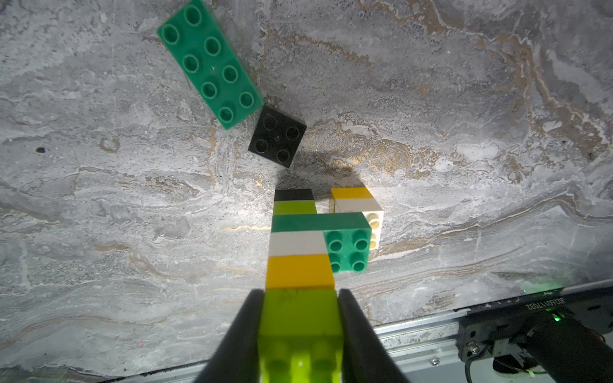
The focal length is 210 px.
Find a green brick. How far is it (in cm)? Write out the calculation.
Location: (190, 33)
Edges: (189, 79), (232, 50)
Span in pixels = √((232 - 189)² + (79 - 50)²) = 52 px
True span ≈ 3.1 cm
Depth = focal length · true span / span in pixels = 210 · 3.1 / 52 = 12.5 cm
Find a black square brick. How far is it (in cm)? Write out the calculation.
Location: (279, 132)
Edges: (255, 127), (298, 146)
Span in pixels = √((298 - 255)² + (146 - 127)²) = 47 px
True span ≈ 3.1 cm
Depth = focal length · true span / span in pixels = 210 · 3.1 / 47 = 13.9 cm
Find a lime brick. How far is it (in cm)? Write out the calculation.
Location: (284, 208)
Edges: (273, 208), (315, 206)
Span in pixels = √((315 - 273)² + (208 - 206)²) = 42 px
True span ≈ 3.0 cm
Depth = focal length · true span / span in pixels = 210 · 3.0 / 42 = 15.0 cm
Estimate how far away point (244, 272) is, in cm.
21.3
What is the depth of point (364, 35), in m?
0.144
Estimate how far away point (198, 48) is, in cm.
12.7
